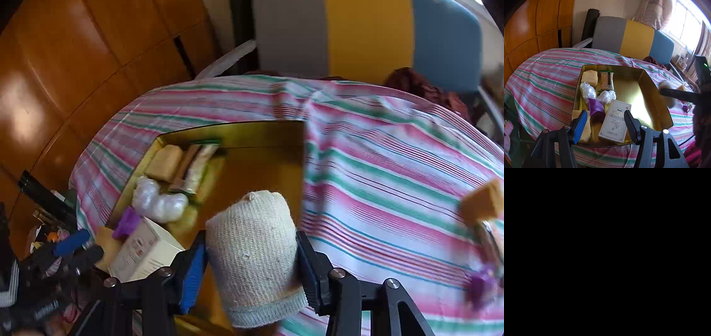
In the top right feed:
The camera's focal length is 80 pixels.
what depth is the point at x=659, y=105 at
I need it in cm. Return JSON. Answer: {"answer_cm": 24.0}
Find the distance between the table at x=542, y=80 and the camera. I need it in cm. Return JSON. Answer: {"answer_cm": 27.8}
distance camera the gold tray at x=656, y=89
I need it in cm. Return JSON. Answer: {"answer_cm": 25.6}
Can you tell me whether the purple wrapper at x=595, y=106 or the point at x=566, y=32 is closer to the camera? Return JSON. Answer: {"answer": "purple wrapper at x=595, y=106"}
